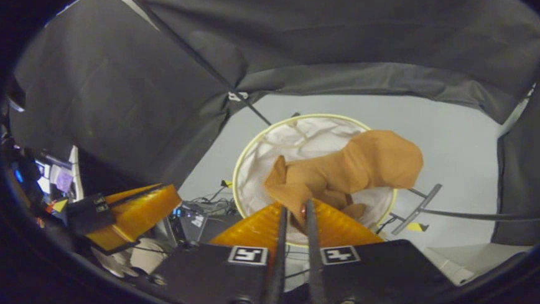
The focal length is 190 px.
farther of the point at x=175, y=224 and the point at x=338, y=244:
the point at x=175, y=224
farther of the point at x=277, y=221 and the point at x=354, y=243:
the point at x=277, y=221
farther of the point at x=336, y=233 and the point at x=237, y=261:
the point at x=336, y=233
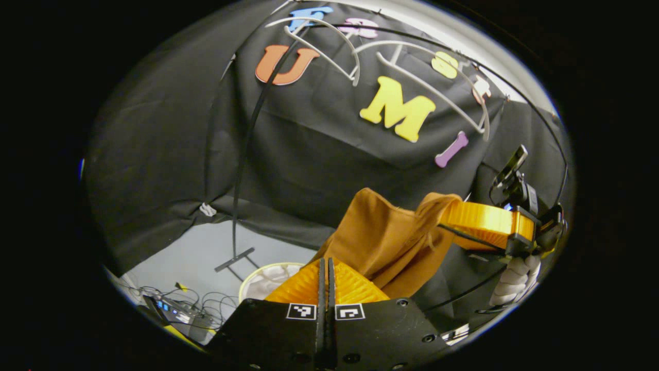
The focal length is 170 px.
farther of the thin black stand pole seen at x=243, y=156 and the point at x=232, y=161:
the point at x=232, y=161
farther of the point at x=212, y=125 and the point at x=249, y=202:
the point at x=249, y=202
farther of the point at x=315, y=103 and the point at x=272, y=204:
the point at x=272, y=204
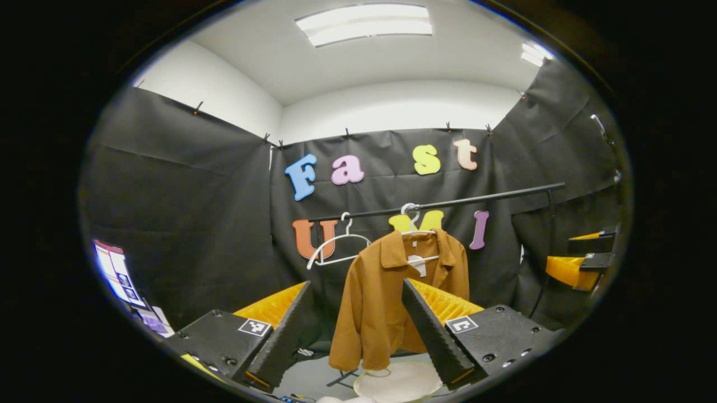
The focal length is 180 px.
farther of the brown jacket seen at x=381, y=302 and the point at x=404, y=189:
the point at x=404, y=189
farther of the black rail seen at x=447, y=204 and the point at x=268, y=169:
the point at x=268, y=169
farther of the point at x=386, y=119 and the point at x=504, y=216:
the point at x=386, y=119
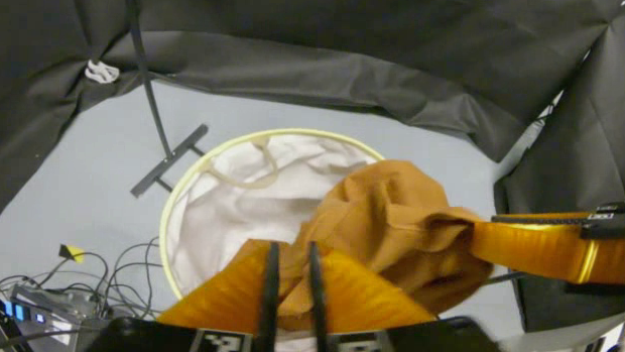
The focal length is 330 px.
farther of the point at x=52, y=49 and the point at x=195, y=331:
the point at x=52, y=49
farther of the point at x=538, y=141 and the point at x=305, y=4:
the point at x=538, y=141
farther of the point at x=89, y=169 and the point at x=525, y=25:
the point at x=89, y=169
